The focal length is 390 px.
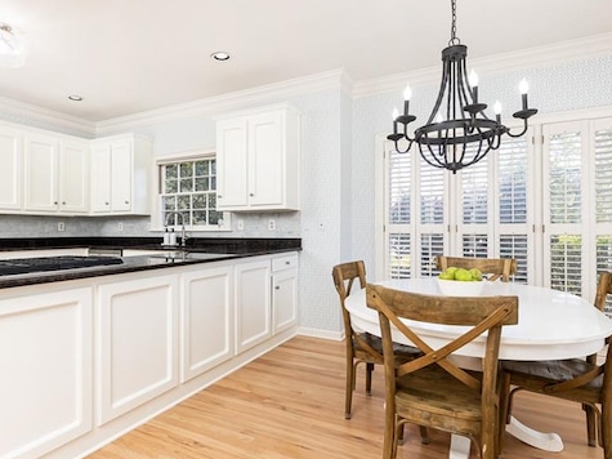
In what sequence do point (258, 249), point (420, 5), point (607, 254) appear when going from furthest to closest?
point (258, 249) → point (607, 254) → point (420, 5)

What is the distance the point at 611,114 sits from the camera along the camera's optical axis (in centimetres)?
333

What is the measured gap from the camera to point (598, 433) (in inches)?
86.8

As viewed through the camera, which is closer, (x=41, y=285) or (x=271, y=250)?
(x=41, y=285)

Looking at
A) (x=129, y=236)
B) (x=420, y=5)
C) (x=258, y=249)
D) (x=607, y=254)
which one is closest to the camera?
(x=420, y=5)

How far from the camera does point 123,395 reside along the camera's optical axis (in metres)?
2.00

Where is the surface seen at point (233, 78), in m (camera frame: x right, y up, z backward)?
(-0.74, 1.53, -3.86)

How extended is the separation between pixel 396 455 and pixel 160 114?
4513mm

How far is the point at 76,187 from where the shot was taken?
15.5 ft

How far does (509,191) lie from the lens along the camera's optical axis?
3.61 metres

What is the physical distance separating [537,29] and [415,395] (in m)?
2.95

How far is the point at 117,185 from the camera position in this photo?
4.74 m

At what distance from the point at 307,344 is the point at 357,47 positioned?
268 cm

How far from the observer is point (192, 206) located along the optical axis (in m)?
4.82

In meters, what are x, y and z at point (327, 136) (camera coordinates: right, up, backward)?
(0.20, 0.94, -3.95)

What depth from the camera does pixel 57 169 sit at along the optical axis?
446cm

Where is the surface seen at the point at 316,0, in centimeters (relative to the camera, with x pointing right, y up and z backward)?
(6, 151, -257)

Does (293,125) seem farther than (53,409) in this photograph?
Yes

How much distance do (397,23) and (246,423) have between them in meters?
2.90

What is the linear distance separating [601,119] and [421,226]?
5.26 feet

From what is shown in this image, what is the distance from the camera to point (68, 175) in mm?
4611

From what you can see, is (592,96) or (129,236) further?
(129,236)

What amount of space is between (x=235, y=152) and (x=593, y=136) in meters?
3.10
